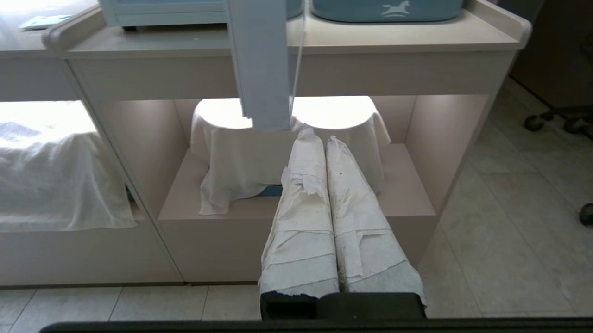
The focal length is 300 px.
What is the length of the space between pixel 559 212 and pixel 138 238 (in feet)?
5.928

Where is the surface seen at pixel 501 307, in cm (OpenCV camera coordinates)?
(74.8, 52.2, 109.3)

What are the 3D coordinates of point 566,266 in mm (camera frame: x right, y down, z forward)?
(1102, 414, 1218)

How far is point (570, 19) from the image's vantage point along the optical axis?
6.162 ft

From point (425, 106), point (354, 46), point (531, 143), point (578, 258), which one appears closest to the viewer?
point (354, 46)

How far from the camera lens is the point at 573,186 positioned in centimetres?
152.0

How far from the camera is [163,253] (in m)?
0.986

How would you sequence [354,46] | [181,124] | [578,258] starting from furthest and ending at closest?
[578,258], [181,124], [354,46]

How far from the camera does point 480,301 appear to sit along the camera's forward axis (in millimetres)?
1111

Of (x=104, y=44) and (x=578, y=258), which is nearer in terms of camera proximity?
(x=104, y=44)

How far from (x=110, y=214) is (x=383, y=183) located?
0.830m

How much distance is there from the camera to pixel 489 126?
182.6 centimetres

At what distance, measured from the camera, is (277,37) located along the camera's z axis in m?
0.240

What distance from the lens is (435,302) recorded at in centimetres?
110.0

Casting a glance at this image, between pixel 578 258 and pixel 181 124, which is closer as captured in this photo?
pixel 181 124

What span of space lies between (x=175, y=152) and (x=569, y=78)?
94.85 inches

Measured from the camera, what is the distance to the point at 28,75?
572mm

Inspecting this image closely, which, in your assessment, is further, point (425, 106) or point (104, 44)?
point (425, 106)

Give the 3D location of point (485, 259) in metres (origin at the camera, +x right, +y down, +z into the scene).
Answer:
(0.779, 0.387, 1.235)

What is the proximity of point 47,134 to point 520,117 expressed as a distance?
2416mm

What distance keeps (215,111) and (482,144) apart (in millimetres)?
1563

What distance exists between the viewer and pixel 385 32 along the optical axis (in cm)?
59.0

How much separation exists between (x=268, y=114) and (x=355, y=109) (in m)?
0.584
